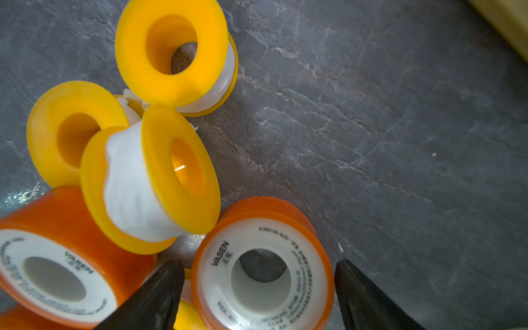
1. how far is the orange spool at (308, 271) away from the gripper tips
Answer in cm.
Roughly 2.5 cm.
